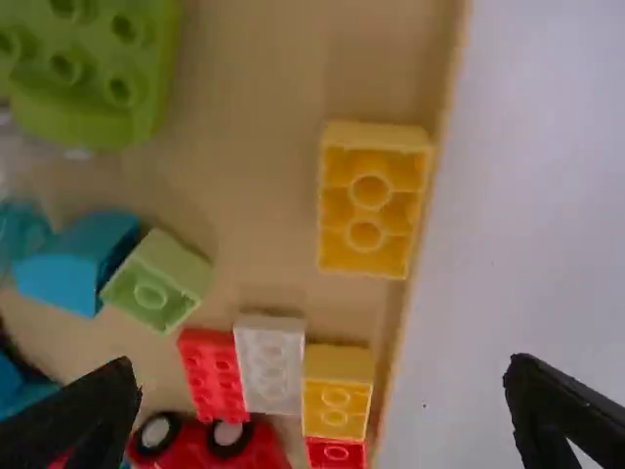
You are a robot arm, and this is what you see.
Compute the depth of the surface at <525, 140> in camera coordinates. Report lengths in centimetres. Just the number.

13

Compute the depth of the surface at <365, 302> in camera coordinates. Report lengths in centimetres. Just the number.

17

Compute the depth of the surface at <166, 420> in camera coordinates. Report lengths in centimetres. Just the number.

23

Compute the depth of the surface at <509, 200> in camera coordinates. Report lengths in centimetres. Just the number.

14

Compute the depth of the surface at <171, 201> in camera coordinates. Report lengths in centimetres. Just the number.

15

Compute the depth of the surface at <586, 157> in camera coordinates. Report lengths in centimetres. Just the number.

13

what depth is the surface at <444, 359> at
Report lengths in centimetres. Just the number.

19

